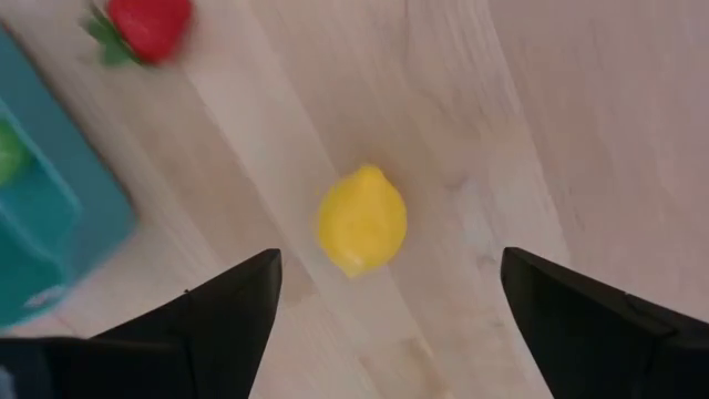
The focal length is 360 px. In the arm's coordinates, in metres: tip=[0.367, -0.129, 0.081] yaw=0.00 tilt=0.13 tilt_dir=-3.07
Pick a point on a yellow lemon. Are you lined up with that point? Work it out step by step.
Yellow lemon: pixel (362, 208)
Going straight down, the gripper lands at: (396, 194)
Offset right in the picture ~ -0.014 m
Offset up in the picture ~ -0.004 m
Picture right, in the arm's axes = (cos(yaw), sin(yaw)) = (cos(0.00), sin(0.00)) = (1.000, 0.000)
Picture up, in the arm's axes = (-sin(yaw), cos(yaw)) = (0.000, 1.000)
Move = offset right * picture right + offset up * picture up = -0.014 * (1.000, 0.000) + (-0.004) * (0.000, 1.000) = (-0.014, -0.004) m
Goal = tip + move = (0.367, -0.129) + (-0.014, -0.004) = (0.353, -0.133) m
Distance to move = sqrt((-0.014)**2 + (-0.004)**2) = 0.015 m
Lined up (within 0.02 m)? 0.015 < 0.02, so yes
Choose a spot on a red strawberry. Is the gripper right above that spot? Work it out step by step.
Red strawberry: pixel (141, 32)
Going straight down, the gripper lands at: (396, 194)
Offset right in the picture ~ -0.111 m
Offset up in the picture ~ 0.068 m
Picture right, in the arm's axes = (cos(yaw), sin(yaw)) = (cos(0.00), sin(0.00)) = (1.000, 0.000)
Picture up, in the arm's axes = (-sin(yaw), cos(yaw)) = (0.000, 1.000)
Move = offset right * picture right + offset up * picture up = -0.111 * (1.000, 0.000) + 0.068 * (0.000, 1.000) = (-0.111, 0.068) m
Goal = tip + move = (0.367, -0.129) + (-0.111, 0.068) = (0.256, -0.061) m
Distance to move = sqrt((-0.111)**2 + 0.068**2) = 0.130 m
Lined up (within 0.02 m)? 0.130 >= 0.02, so no
